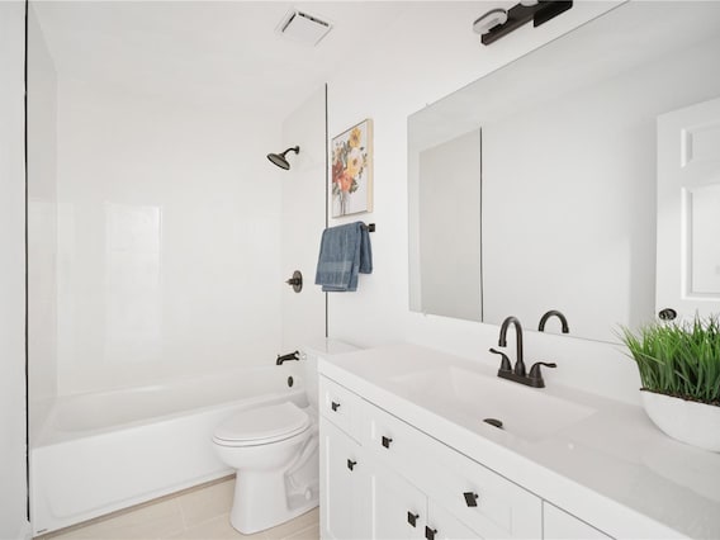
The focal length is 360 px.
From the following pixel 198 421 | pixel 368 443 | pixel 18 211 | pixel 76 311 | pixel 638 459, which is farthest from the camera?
pixel 76 311

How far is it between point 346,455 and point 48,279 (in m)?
2.04

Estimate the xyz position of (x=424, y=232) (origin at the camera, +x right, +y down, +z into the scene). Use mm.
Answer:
(293, -172, 1648)

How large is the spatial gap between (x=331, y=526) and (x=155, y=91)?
9.37ft

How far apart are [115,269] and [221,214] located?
2.73 feet

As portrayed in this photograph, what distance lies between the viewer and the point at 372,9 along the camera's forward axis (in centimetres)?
173

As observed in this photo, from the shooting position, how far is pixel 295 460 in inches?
72.9

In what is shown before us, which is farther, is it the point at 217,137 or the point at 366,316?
the point at 217,137

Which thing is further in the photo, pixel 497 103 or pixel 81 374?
pixel 81 374

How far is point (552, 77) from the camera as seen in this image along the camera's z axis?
3.82 ft

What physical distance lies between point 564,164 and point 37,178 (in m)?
2.36

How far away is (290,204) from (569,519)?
267 cm

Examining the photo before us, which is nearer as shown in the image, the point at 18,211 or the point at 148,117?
the point at 18,211

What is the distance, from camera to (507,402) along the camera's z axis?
1118 mm

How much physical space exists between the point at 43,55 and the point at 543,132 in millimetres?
2521

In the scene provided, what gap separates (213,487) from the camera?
2017 mm

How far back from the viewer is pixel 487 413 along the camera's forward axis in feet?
3.70

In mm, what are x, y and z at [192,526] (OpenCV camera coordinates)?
(-812, 1240, 1714)

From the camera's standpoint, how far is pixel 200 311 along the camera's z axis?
2.78 metres

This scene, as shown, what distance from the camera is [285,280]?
10.0 ft

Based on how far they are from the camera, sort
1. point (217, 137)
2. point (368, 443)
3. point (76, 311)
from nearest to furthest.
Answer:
point (368, 443), point (76, 311), point (217, 137)

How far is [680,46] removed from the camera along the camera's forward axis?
886 mm

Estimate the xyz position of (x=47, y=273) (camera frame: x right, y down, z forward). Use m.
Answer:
(-1.82, 0.02, 2.05)
